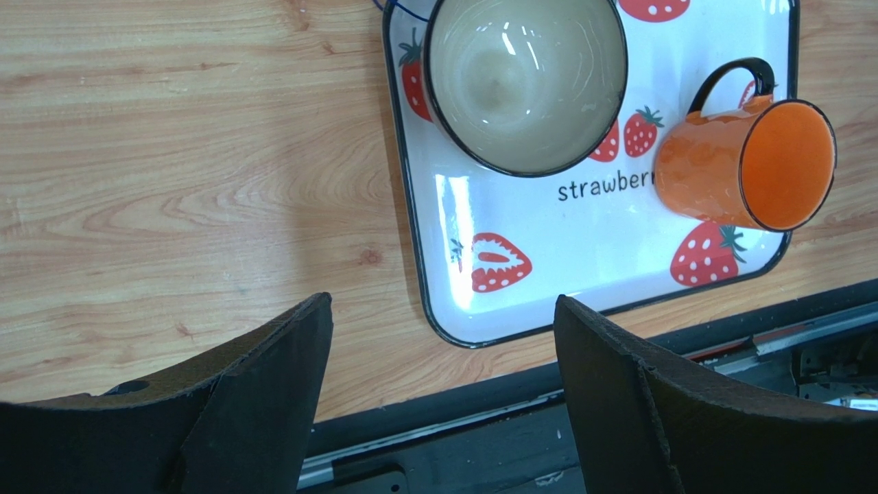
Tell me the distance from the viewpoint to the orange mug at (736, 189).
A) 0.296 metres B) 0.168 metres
A)
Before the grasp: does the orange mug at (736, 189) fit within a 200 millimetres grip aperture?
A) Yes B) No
A)
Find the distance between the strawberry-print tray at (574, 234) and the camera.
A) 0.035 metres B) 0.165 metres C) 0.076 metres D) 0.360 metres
D)
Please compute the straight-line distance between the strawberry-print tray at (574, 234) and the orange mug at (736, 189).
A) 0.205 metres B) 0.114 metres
B)
